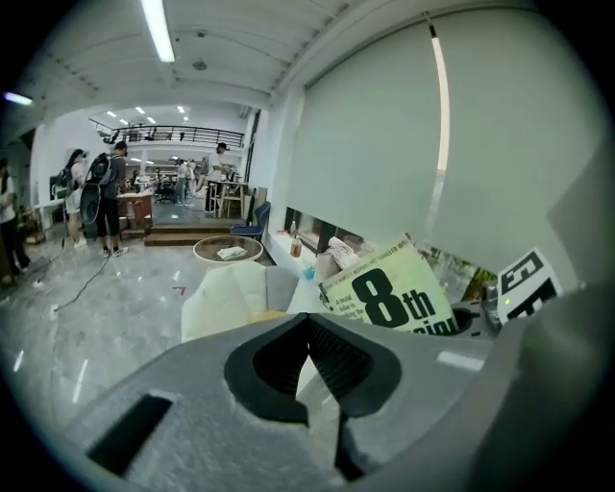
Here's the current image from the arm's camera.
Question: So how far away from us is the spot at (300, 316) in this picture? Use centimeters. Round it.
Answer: 10

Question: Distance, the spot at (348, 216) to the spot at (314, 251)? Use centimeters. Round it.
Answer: 63

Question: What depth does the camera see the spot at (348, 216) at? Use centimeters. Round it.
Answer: 103

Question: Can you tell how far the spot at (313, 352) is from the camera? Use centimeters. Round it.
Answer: 9

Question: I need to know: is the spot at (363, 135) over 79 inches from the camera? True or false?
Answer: False.

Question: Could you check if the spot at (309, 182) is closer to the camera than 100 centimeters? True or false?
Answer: False.

